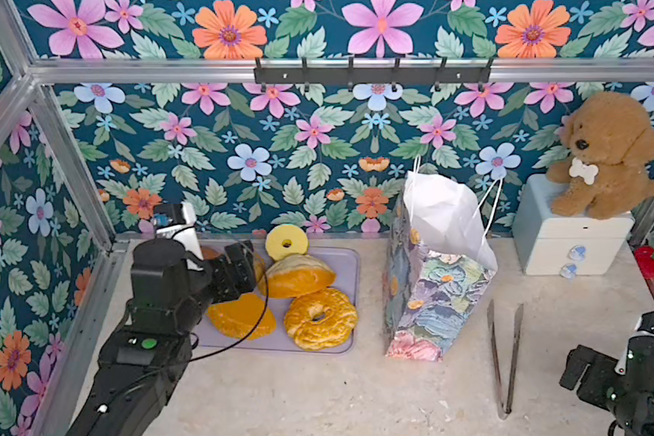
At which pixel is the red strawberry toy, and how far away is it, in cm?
(645, 260), 119.9 cm
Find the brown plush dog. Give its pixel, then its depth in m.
(611, 158), 0.931 m
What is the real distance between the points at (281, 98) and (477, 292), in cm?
50.2
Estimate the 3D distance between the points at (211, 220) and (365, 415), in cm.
56.7
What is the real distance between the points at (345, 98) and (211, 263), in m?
0.472
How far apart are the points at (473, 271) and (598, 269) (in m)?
0.441
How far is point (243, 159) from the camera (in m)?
1.119
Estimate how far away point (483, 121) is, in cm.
105.7
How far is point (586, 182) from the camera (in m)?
0.981
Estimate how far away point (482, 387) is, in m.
1.008
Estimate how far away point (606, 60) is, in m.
0.955
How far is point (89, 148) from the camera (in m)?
1.089
